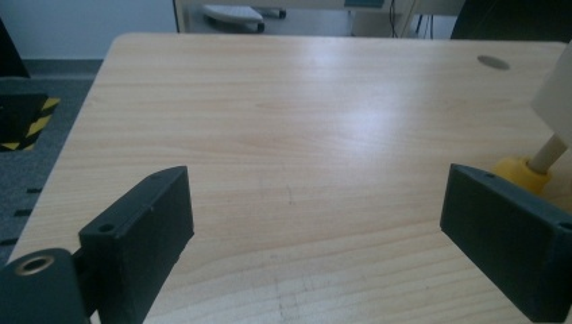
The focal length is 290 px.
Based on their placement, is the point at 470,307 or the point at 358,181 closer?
the point at 470,307

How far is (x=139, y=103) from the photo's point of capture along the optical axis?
27.5 centimetres

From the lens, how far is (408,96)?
1.138 ft

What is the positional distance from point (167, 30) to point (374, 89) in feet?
4.11

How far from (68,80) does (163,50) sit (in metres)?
1.27

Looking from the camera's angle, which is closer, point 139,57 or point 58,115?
point 139,57

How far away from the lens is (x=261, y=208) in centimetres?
20.6

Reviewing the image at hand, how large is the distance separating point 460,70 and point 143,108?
16.50 inches

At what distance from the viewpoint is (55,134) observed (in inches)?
41.52

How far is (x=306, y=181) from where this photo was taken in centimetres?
22.9

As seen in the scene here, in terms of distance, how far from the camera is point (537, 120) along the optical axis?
1.112 ft

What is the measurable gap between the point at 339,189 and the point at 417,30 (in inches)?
77.44

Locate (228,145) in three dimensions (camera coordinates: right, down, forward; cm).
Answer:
(-4.8, -1.4, 24.8)

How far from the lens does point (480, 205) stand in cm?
8.1

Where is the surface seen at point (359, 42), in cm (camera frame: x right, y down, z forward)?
(11.5, -18.3, 45.0)

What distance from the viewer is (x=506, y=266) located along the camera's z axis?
0.07 metres

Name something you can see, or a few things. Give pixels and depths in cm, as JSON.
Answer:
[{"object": "bare tabletop", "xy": [283, 122], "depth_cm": 28.0}]

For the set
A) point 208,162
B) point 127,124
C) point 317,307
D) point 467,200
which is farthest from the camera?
point 127,124
